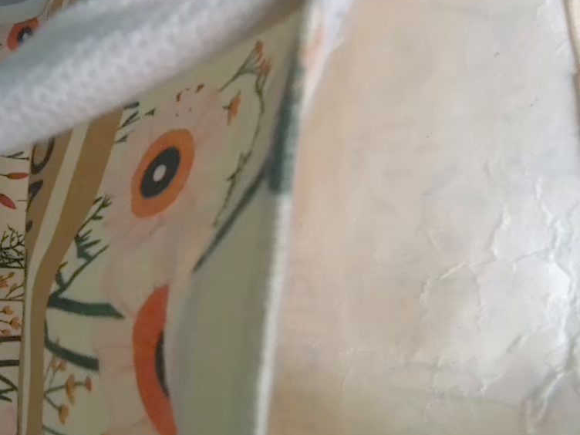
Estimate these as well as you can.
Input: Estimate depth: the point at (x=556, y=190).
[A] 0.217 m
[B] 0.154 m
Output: [A]
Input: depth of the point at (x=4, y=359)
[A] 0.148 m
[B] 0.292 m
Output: [B]
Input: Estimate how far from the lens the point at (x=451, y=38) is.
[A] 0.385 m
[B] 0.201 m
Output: [B]
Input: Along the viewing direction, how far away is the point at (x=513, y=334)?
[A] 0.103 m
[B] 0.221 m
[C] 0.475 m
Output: [B]
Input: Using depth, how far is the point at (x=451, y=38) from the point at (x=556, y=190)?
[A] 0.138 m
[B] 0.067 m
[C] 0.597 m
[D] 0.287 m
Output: [B]
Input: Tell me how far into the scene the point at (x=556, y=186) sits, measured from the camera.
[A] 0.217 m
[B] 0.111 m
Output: [A]
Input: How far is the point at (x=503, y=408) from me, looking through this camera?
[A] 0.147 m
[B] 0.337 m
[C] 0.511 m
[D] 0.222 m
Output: [D]
